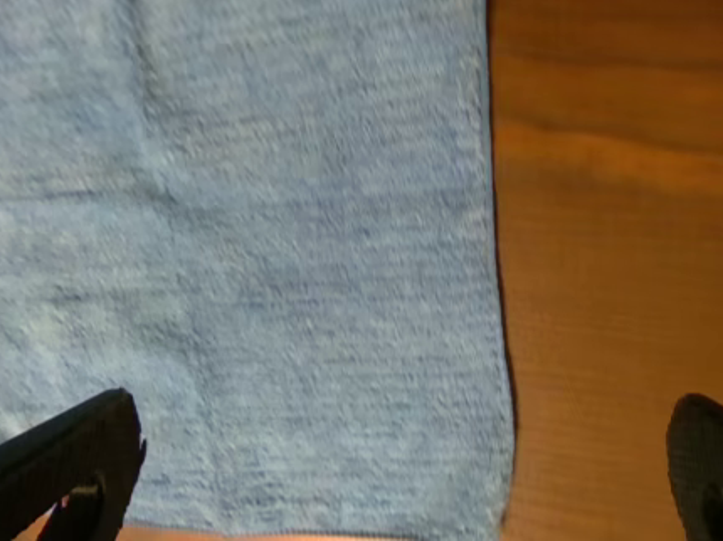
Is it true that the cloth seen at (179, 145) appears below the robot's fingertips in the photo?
no
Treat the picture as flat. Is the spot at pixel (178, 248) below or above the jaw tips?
above
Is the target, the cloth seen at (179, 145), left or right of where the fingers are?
left
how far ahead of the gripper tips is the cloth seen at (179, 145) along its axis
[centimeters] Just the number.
16.4
